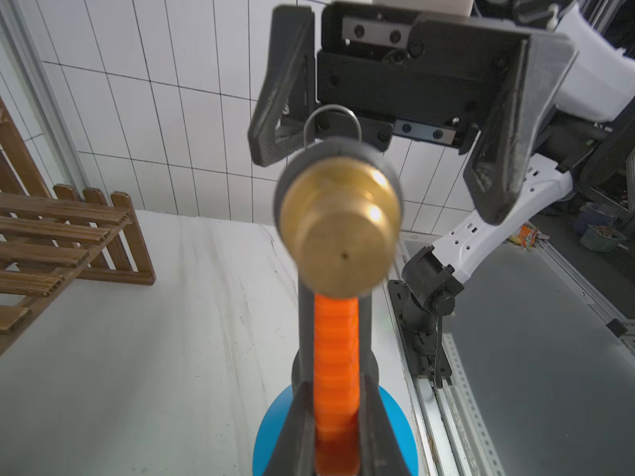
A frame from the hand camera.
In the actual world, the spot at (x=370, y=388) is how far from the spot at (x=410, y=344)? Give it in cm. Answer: Roughly 42.6cm
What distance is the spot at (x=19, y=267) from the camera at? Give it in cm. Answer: Roughly 29.3cm
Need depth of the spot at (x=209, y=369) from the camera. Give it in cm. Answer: Roughly 38.0cm
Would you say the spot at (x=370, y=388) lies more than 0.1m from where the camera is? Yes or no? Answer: No
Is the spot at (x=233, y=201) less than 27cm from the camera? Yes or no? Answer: No
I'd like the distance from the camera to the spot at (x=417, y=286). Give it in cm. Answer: Roughly 42.3cm
